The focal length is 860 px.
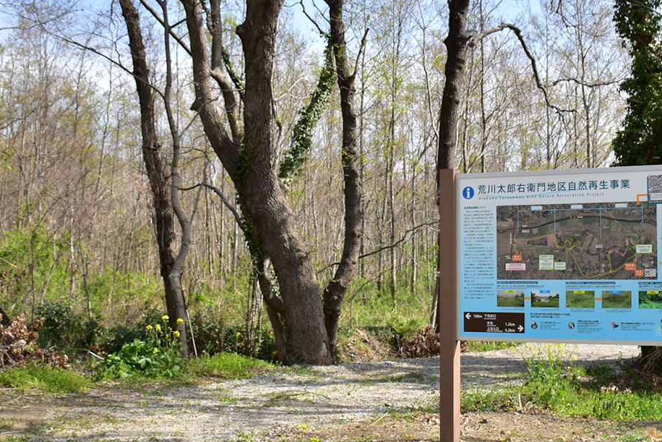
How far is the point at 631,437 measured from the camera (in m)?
7.24

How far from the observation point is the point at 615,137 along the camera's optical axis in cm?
1291

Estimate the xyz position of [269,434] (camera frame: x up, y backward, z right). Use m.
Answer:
(-1.79, -7.49, -0.51)

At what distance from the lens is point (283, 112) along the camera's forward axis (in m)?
23.8

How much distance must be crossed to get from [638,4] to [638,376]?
5513mm

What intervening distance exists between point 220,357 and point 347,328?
5240 millimetres

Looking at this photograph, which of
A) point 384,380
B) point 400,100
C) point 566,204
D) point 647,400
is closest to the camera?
point 566,204

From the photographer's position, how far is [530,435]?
7.33m

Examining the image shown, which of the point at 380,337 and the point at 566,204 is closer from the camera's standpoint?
the point at 566,204

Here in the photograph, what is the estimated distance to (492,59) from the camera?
88.5ft

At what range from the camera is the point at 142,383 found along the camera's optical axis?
10.5 meters

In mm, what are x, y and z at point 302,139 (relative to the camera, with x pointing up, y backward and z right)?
(1428, -15128, -490)

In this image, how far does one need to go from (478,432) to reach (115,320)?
12.1m

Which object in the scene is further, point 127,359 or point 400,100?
point 400,100

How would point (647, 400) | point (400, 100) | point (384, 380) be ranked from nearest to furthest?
point (647, 400) → point (384, 380) → point (400, 100)

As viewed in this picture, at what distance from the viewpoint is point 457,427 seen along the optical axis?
21.4 ft

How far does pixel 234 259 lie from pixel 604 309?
1841 centimetres

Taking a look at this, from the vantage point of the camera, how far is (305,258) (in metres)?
12.6

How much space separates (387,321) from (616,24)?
8279 millimetres

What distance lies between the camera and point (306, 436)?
290 inches

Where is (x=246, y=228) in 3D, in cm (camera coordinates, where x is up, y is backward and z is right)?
(-10, -1378, -132)

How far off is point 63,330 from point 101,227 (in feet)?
28.2
